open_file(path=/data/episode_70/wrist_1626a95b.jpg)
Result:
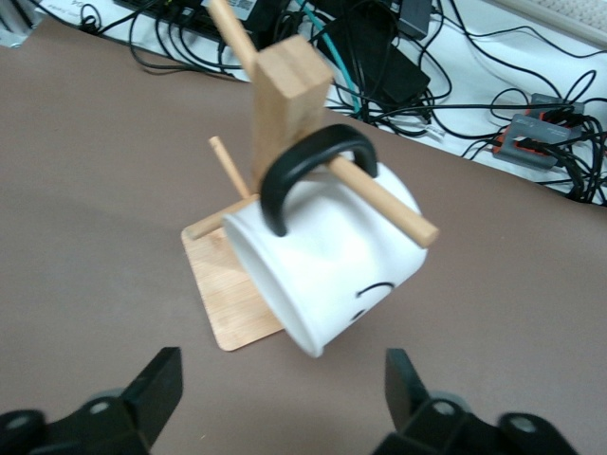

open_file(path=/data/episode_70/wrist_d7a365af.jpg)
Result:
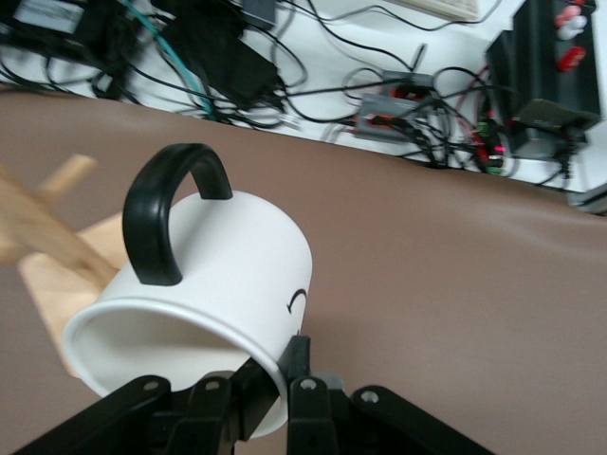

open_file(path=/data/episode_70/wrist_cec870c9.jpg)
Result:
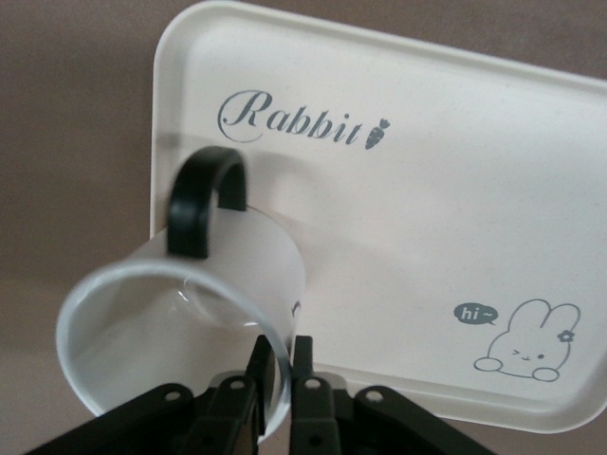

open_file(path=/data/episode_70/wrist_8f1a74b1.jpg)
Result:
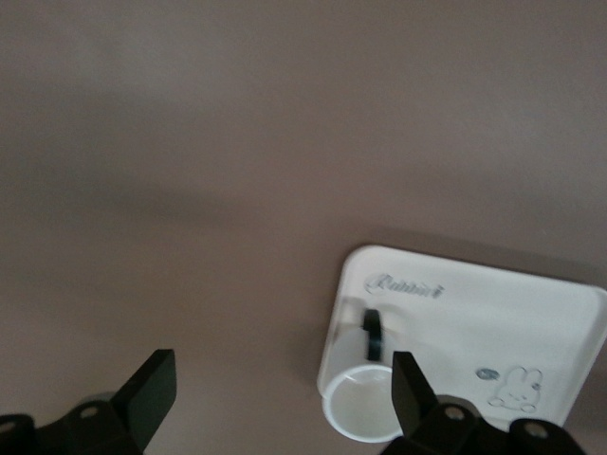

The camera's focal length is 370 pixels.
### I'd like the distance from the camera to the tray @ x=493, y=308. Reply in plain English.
It's roughly 42.2 centimeters from the lens.

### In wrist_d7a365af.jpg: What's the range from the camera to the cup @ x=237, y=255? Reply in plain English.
Approximately 15.0 centimeters.

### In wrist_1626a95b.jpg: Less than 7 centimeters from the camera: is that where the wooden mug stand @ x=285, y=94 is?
No

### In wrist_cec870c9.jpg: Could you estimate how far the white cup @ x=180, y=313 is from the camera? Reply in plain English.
The depth is 20.7 centimeters.

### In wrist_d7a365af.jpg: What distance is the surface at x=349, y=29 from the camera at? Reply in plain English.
Looks like 68.1 centimeters.

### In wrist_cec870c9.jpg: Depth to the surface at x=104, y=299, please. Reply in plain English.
That's 14.6 centimeters.

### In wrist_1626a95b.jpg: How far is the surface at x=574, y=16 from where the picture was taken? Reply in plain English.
It's roughly 68.7 centimeters from the lens.

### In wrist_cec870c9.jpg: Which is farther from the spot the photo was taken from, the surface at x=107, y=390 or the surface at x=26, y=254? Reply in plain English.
I think the surface at x=26, y=254.

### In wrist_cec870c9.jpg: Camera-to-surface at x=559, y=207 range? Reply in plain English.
The camera is 20.1 centimeters from the surface at x=559, y=207.

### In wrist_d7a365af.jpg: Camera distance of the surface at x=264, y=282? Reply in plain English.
Maybe 14.8 centimeters.

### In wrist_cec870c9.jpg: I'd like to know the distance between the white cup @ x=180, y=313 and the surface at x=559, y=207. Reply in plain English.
21.9 centimeters or so.

